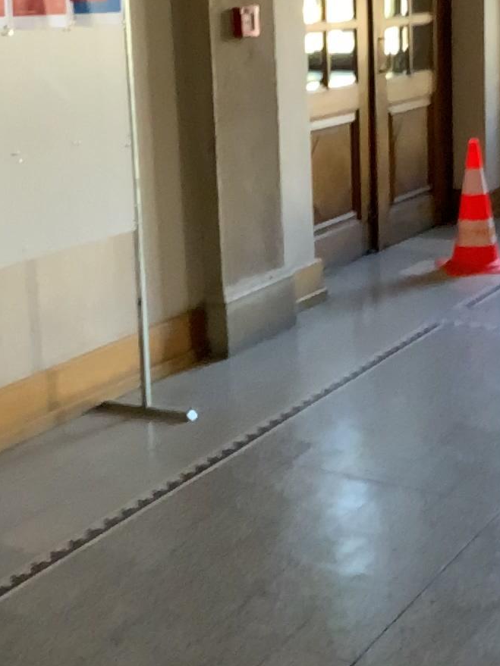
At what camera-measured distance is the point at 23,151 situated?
162 inches

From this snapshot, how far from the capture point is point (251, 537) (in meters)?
3.75

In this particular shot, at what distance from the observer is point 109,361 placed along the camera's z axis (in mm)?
5060

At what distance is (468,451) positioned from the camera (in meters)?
4.29

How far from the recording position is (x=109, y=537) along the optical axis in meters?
3.80

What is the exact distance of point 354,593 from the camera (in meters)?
3.37

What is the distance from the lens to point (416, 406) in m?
4.75

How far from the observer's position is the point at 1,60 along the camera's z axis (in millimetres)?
3967
